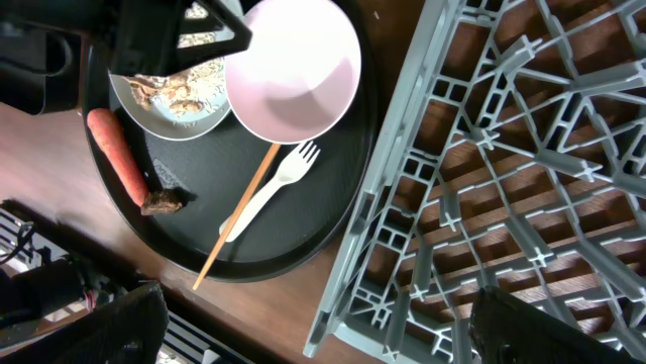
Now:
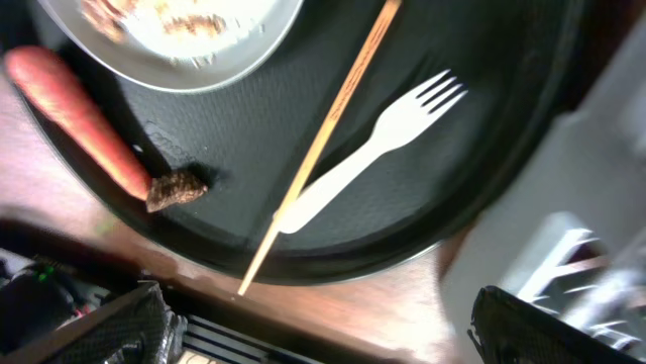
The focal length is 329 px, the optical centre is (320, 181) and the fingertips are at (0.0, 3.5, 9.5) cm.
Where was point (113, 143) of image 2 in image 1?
[131, 167]
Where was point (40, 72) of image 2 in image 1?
[101, 121]
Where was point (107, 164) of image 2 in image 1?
[124, 180]
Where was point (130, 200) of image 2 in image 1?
[134, 209]
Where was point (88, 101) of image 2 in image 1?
[123, 141]
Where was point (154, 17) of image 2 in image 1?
[168, 99]
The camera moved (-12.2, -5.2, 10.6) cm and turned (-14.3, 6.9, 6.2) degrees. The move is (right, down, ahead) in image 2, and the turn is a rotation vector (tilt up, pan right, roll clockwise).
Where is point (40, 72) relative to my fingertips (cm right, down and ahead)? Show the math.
In image 1: (101, 121)
Lens distortion: small
With the camera's turn undone = (101, 121) rotated by (14.3, -6.9, -6.2) degrees = (7, 51)
Shift in x = 7 - 40 = -33 px
Pixels from centre = 7 - 320 = -313 px
Depth = (focal length * move right - pixels from centre * move ahead) / shift = (329 * (-12.2) - (-313) * 10.6) / (-33) = (-4013.8 - (-3317.8)) / (-33) = -696 / (-33) = 21.1 cm
Right of the camera: about -18.2 cm
Down from the camera: about -7.1 cm
Offset = (right, down, depth) - fingertips = (-18.2, -7.1, 21.1) - (0.0, 3.5, 9.5) = (-18.2, -10.6, 11.6) cm
If I closed now, would that point be between the fingertips? no
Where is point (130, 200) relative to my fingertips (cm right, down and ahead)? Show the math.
In image 1: (134, 209)
Lens distortion: small
With the camera's turn undone = (134, 209) rotated by (14.3, -6.9, -6.2) degrees = (77, 149)
Shift in x = 77 - 130 = -53 px
Pixels from centre = 77 - 320 = -243 px
Depth = (focal length * move right - pixels from centre * move ahead) / shift = (329 * (-12.2) - (-243) * 10.6) / (-53) = (-4013.8 - (-2575.8)) / (-53) = -1438 / (-53) = 27.1 cm
Right of the camera = (x - centre x) * depth / focal length = (130 - 320) * 27.1 / 329 = -15.7 cm
Down from the camera = (y - centre y) * depth / focal length = (200 - 181) * 27.1 / 329 = 1.6 cm
Offset = (right, down, depth) - fingertips = (-15.7, 1.6, 27.1) - (0.0, 3.5, 9.5) = (-15.7, -1.9, 17.6) cm
If I closed now, would that point be between the fingertips? no
